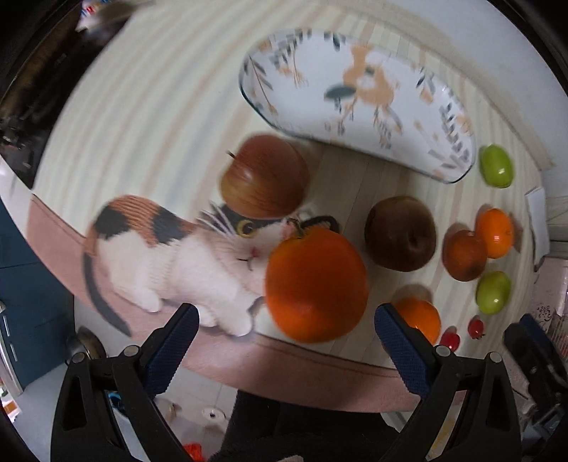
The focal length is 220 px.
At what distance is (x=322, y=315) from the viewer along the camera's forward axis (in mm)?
124

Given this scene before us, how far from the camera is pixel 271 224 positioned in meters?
0.19

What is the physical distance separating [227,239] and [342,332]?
12.1 cm

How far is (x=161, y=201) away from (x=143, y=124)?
9.9cm

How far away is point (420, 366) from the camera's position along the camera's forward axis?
0.203ft

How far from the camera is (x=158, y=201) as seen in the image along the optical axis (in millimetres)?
183

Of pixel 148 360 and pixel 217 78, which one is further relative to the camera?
pixel 217 78

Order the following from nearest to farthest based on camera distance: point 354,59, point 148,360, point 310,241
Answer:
point 148,360, point 310,241, point 354,59

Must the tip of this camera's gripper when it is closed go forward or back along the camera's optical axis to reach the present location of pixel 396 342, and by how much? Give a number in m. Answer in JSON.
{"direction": "back", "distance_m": 0.046}

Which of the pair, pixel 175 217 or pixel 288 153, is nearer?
pixel 288 153

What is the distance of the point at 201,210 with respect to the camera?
7.28 inches

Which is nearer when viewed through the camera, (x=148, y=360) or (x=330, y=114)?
(x=148, y=360)

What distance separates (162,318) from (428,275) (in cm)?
28.0

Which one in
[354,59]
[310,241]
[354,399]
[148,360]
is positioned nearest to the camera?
[148,360]

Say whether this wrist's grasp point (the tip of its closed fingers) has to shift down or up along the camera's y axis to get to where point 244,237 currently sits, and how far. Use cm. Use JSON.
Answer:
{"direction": "up", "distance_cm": 3.7}

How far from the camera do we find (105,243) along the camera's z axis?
181mm

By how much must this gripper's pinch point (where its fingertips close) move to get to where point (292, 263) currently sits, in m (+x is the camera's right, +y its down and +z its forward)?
(0.005, -0.021, 0.002)

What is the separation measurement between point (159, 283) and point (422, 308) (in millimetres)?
252

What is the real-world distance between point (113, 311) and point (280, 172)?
23.6 cm

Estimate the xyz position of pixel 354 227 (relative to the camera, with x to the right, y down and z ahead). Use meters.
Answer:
(0.063, -0.012, 0.190)

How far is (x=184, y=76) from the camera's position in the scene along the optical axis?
17.9 cm

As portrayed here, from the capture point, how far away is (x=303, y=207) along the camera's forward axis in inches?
7.42

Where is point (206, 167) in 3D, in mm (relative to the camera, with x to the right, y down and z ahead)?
(-73, -68, 184)

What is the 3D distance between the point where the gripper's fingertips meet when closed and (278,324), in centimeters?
2.2

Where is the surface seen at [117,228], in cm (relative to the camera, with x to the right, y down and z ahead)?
(-17.8, -1.3, 18.1)

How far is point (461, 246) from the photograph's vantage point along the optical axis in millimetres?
167

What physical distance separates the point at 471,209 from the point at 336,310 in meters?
0.23
